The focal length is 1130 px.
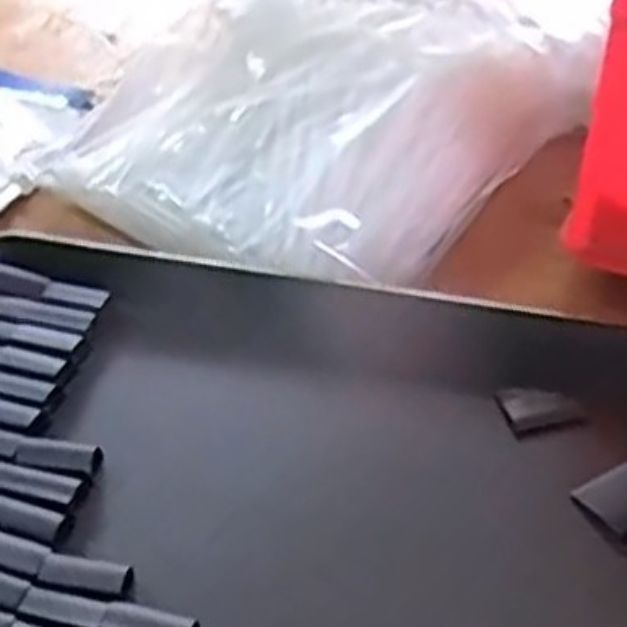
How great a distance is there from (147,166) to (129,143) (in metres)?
0.02

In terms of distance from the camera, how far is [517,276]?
539 mm

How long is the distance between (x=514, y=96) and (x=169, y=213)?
0.573 ft

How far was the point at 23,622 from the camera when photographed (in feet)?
1.27

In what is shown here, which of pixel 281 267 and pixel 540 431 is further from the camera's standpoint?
pixel 281 267

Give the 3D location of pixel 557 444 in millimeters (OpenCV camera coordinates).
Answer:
(97, 53, 460)

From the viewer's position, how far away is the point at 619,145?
0.47m

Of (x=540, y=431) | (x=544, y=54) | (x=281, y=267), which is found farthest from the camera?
(x=544, y=54)

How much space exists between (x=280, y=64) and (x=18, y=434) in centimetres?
23.9

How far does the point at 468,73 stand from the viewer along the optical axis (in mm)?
554

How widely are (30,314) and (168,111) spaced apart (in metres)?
0.14

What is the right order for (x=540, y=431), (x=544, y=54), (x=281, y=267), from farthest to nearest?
(x=544, y=54) → (x=281, y=267) → (x=540, y=431)

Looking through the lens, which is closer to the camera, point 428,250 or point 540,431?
point 540,431

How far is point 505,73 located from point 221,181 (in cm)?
14.6

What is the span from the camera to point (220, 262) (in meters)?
0.52

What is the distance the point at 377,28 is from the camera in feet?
1.87

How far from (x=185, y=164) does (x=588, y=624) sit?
0.29m

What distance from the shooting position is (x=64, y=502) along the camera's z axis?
0.43 meters

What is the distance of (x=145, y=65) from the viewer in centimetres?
59.8

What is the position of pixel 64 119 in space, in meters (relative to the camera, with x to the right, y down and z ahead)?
(-0.140, -0.109, 0.629)

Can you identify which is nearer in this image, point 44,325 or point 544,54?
point 44,325

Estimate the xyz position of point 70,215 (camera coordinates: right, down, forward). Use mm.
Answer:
(-127, -51, 583)

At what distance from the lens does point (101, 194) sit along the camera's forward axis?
0.56m
